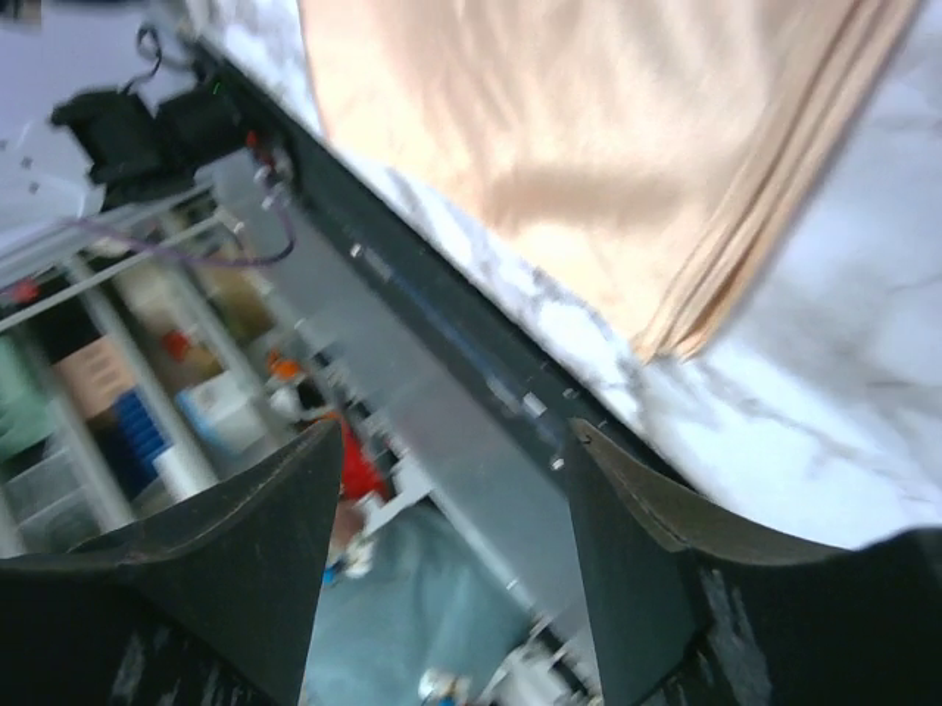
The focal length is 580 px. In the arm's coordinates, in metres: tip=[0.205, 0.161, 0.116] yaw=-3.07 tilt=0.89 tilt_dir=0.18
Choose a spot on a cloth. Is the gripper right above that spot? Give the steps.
Cloth: pixel (639, 143)
Going straight down, the gripper lands at: (702, 249)
Gap right in the picture ≈ -0.032 m
Gap up in the picture ≈ 0.023 m
Picture right, in the arm's axes = (cos(yaw), sin(yaw)) = (cos(-3.07), sin(-3.07)) = (-0.997, -0.072)
Picture up, in the arm's axes = (-sin(yaw), cos(yaw)) = (0.072, -0.997)
Move = gap right × picture right + gap up × picture up = -0.032 × (-0.997, -0.072) + 0.023 × (0.072, -0.997) = (0.034, -0.021) m
Target = tip + move = (0.205, 0.161) + (0.034, -0.021) = (0.239, 0.140) m
Distance to move = √(0.034² + (-0.021)²) = 0.040 m
Lined up (within 0.02 m)? 0.040 ≥ 0.02, so no
